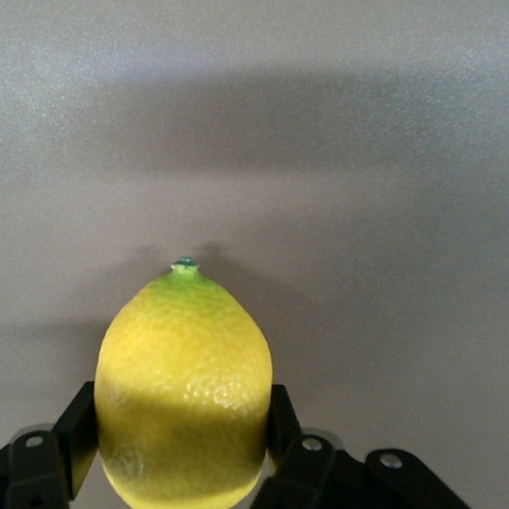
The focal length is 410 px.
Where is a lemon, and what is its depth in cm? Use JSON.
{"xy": [183, 370], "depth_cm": 12.0}
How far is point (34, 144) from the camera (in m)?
0.14
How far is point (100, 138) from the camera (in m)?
0.14
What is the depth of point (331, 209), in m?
0.15
